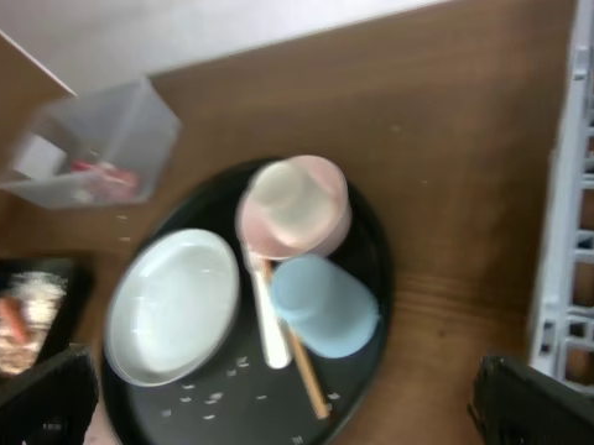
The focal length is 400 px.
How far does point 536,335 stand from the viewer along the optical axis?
0.215 metres

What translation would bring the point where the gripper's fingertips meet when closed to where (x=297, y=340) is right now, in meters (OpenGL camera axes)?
(0.004, -0.077, -0.283)

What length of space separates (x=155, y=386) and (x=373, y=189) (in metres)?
0.307

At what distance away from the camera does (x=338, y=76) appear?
55.2cm

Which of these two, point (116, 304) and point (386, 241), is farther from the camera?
point (116, 304)

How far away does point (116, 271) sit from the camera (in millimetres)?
557

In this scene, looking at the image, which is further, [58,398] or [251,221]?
[251,221]

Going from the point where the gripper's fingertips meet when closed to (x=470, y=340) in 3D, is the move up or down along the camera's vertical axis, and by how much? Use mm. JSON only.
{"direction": "down", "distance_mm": 59}

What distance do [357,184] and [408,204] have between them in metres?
0.066

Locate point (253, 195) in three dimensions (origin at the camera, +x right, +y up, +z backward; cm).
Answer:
(-4.1, 2.5, -37.7)

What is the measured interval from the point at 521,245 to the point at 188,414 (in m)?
0.346

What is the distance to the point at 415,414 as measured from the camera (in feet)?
1.020

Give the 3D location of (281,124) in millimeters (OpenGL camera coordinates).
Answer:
(-22, 136, -556)

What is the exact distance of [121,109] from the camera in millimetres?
678

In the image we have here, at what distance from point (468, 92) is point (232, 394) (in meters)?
0.402

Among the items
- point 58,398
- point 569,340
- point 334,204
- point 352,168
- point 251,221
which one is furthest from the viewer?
point 352,168

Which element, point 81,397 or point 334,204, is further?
point 334,204

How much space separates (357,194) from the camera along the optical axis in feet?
1.420

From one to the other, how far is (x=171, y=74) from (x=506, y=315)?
0.720 metres

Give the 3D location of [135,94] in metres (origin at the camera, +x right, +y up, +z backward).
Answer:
(-0.245, 0.194, -0.598)

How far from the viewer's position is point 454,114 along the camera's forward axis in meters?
0.436

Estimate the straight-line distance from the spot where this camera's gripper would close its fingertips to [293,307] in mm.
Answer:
211

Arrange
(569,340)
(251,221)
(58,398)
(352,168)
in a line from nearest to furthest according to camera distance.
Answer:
(58,398) < (569,340) < (251,221) < (352,168)

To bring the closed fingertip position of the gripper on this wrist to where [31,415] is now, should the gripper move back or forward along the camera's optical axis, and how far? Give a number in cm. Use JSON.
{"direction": "back", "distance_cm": 2.5}

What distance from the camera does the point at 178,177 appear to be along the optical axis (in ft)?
1.970

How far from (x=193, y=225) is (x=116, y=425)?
0.244 meters

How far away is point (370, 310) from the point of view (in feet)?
1.150
